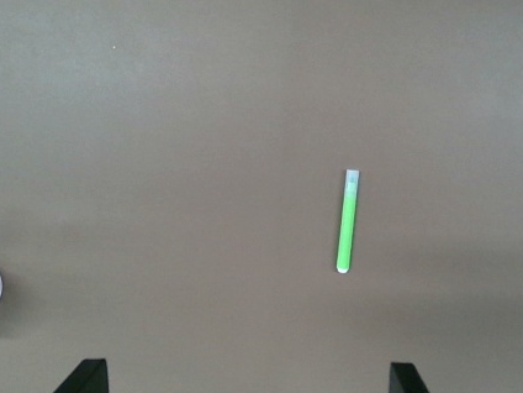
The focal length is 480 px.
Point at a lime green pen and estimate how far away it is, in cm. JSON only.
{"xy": [352, 174], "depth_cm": 59.0}
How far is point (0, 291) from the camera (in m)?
0.623
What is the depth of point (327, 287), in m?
0.617
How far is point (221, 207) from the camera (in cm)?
60.3
